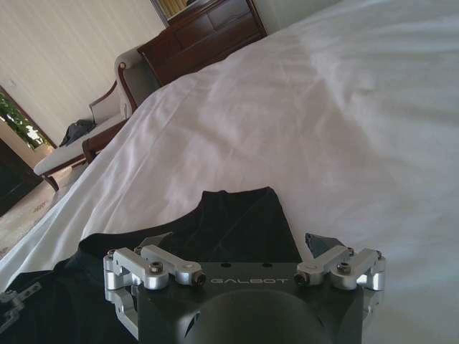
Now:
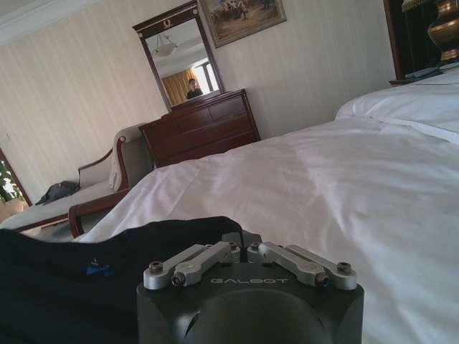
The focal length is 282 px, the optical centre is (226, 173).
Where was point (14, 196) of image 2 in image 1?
[41, 141]
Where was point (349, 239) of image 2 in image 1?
[349, 120]
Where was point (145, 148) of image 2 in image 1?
[150, 72]
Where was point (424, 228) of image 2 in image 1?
[444, 92]
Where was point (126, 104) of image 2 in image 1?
[119, 26]
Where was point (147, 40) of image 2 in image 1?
out of view
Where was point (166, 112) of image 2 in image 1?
[163, 27]
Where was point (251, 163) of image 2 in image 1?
[249, 62]
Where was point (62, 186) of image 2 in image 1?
[78, 125]
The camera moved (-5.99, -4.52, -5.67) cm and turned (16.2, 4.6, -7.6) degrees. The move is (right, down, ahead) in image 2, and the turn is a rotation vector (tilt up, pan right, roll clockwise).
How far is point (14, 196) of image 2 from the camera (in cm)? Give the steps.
In image 1: (41, 141)
Lens distortion: small
With the camera's turn undone = (41, 141) rotated by (-16.2, -4.6, 7.6) degrees = (9, 194)
Disparity in x = 9 - 14 = -5 px, too small to triangulate
Depth: about 466.1 cm
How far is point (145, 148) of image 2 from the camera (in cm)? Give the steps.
In image 1: (150, 72)
Lens distortion: small
With the camera's turn undone = (150, 72) rotated by (-16.2, -4.6, 7.6) degrees = (139, 144)
Disparity in x = 139 - 145 = -6 px, too small to triangulate
Depth: about 316.4 cm
